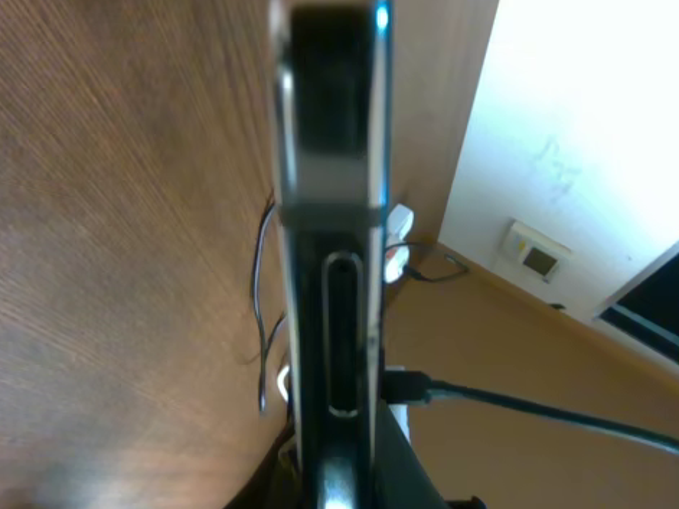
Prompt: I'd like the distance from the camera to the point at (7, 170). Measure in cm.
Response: Maybe 20.2 cm.

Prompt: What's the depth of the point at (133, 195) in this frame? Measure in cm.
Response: Roughly 26.7 cm from the viewpoint.

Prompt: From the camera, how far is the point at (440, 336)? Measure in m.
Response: About 1.044 m.

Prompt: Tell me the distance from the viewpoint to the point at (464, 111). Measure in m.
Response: Somewhere near 0.724 m.

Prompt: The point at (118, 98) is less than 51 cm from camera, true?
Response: yes

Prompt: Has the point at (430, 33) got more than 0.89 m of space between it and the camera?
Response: no

